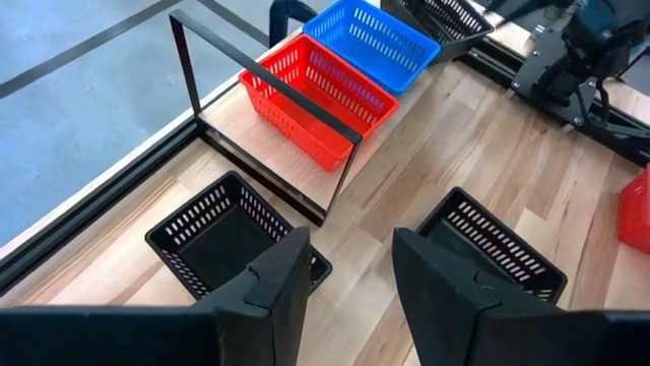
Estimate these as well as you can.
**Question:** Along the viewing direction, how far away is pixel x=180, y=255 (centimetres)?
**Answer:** About 37 cm

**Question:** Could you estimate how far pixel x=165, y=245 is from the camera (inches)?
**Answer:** About 14 in

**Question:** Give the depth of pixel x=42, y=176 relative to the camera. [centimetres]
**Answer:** About 133 cm

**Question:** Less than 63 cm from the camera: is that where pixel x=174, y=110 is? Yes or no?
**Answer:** No

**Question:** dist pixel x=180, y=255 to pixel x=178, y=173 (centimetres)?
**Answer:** About 11 cm

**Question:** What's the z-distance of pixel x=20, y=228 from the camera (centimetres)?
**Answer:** About 123 cm

